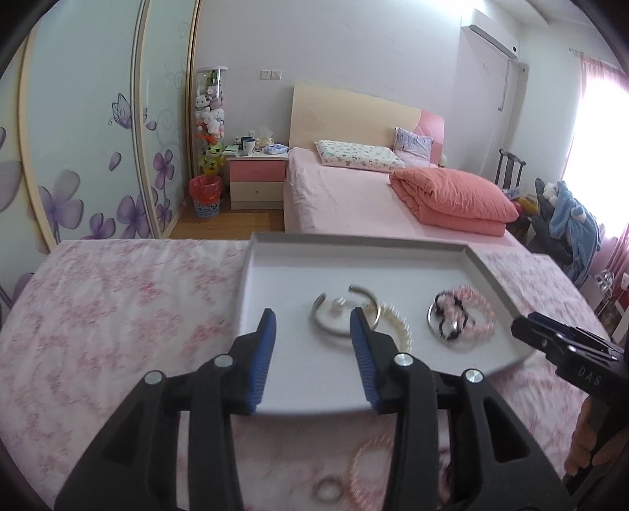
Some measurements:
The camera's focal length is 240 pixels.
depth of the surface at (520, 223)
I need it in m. Roughly 1.70m from the viewpoint.
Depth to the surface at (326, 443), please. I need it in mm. Around 139mm.
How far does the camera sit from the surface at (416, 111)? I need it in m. The surface at (416, 111) sits about 1.81m away.
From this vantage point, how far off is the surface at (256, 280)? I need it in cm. The depth is 27cm.
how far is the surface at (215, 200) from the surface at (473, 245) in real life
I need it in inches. Roughly 69in in a straight line.
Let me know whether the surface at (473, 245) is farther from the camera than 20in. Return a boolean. true
